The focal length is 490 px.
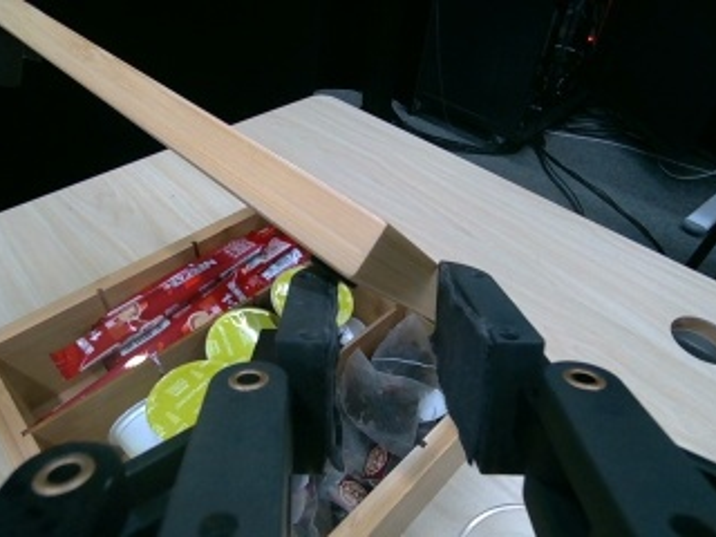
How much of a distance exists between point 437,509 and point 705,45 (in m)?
1.670

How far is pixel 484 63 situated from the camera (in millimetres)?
1644

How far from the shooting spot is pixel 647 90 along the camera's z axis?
1.668m

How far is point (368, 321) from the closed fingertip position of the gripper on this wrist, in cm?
23.3

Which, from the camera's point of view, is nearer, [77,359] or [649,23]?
[77,359]

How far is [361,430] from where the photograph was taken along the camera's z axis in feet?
0.847

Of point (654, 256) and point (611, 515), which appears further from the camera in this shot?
point (654, 256)

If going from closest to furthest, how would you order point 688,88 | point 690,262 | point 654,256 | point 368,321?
point 368,321 → point 654,256 → point 690,262 → point 688,88

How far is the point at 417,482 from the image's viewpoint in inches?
9.03

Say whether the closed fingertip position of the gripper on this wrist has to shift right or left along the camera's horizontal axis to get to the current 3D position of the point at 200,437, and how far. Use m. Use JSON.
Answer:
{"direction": "left", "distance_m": 0.024}

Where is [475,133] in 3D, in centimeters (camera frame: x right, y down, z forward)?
(43.8, -50.7, 183.1)

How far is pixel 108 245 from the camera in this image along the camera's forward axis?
0.444 m

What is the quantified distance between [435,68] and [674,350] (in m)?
1.552

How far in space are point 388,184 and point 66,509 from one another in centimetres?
50.7

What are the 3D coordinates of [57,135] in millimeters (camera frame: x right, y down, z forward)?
(-553, -245, 871)

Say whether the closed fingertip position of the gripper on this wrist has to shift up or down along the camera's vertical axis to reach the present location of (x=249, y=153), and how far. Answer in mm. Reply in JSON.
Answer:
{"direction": "up", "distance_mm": 31}

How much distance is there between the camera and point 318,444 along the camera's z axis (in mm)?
74

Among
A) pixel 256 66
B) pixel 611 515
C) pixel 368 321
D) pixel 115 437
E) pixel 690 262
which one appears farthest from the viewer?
pixel 256 66

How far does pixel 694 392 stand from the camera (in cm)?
36.4

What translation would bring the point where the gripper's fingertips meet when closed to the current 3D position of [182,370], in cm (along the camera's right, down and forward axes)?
(-10.0, 4.8, 14.6)

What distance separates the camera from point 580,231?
1.634ft

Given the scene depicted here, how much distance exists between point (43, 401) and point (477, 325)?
33.2 centimetres

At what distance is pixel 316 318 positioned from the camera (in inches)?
3.12

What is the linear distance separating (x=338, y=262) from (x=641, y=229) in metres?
1.701

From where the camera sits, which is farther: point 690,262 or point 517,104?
point 517,104

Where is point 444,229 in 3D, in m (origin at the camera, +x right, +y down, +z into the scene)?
(0.085, -0.039, 0.488)
